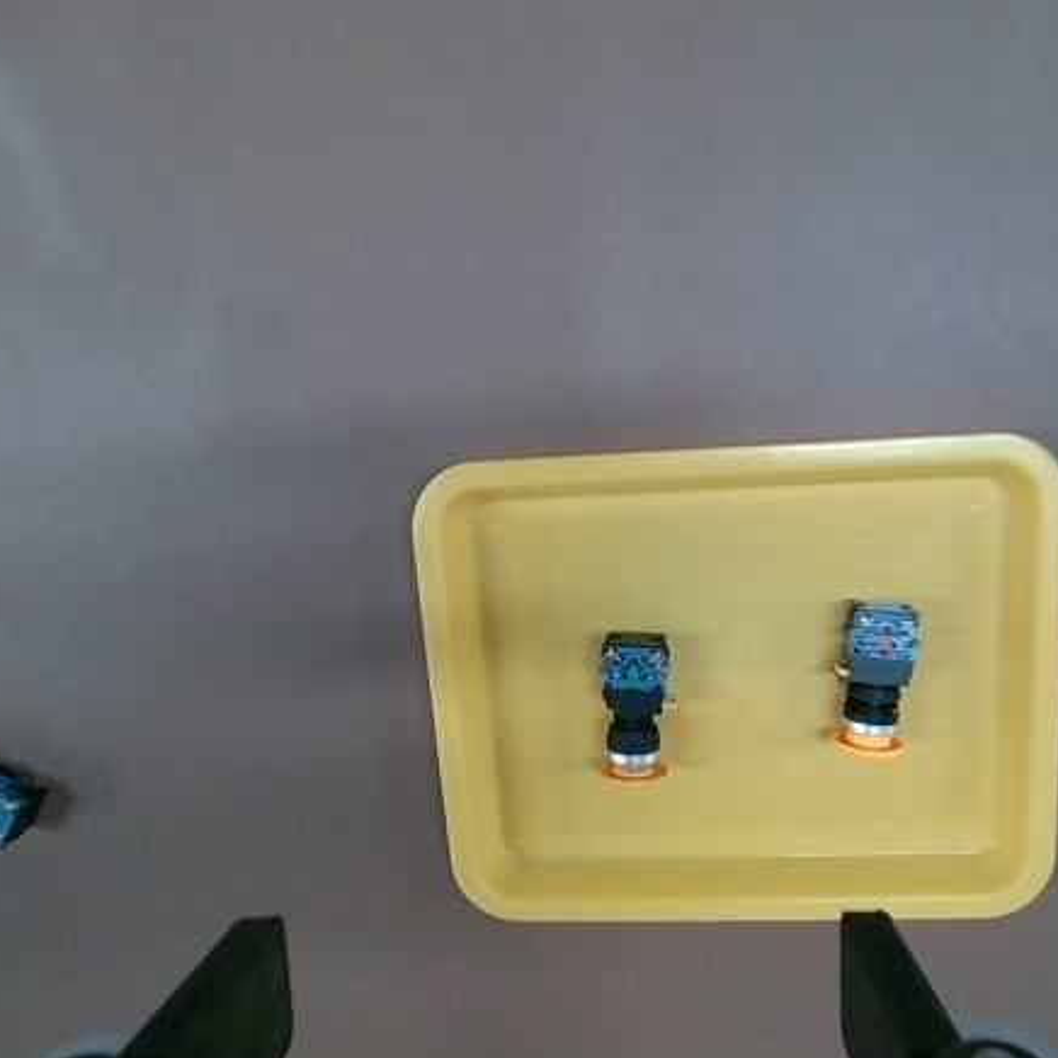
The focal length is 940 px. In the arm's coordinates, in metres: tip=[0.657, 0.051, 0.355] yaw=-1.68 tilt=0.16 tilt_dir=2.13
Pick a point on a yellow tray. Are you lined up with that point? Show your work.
Yellow tray: at (736, 552)
Going straight down, the gripper lands at: (684, 555)
Offset right in the picture ≈ 0.028 m
Offset up in the picture ≈ 0.003 m
Picture right, in the arm's axes = (cos(yaw), sin(yaw)) = (cos(-1.68), sin(-1.68)) = (-0.109, -0.994)
Picture up, in the arm's axes = (-sin(yaw), cos(yaw)) = (0.994, -0.109)
Move = offset right × picture right + offset up × picture up = 0.028 × (-0.109, -0.994) + 0.003 × (0.994, -0.109) = (0.000, -0.028) m
Goal = tip + move = (0.657, 0.051) + (0.000, -0.028) = (0.657, 0.023) m
Distance to move = √(0.000² + (-0.028)²) = 0.028 m
Lined up (within 0.02 m)? 0.028 ≥ 0.02, so no
